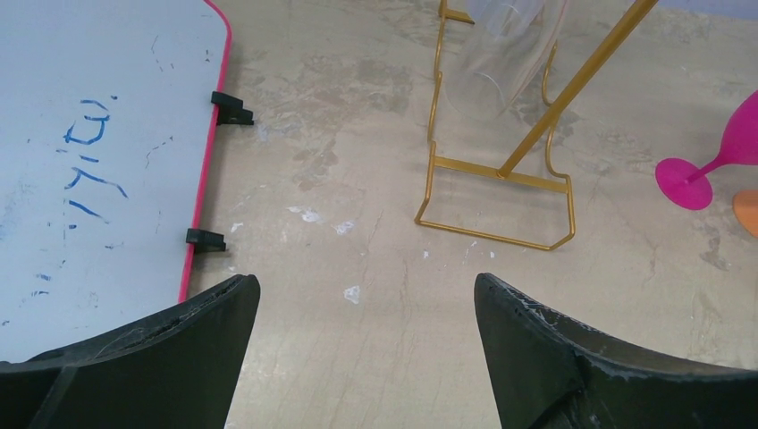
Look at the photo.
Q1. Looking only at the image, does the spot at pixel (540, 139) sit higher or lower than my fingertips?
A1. Higher.

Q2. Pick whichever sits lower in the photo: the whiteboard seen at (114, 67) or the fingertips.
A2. The fingertips.

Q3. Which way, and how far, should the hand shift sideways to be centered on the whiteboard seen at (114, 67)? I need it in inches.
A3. Left by 8.5 inches.

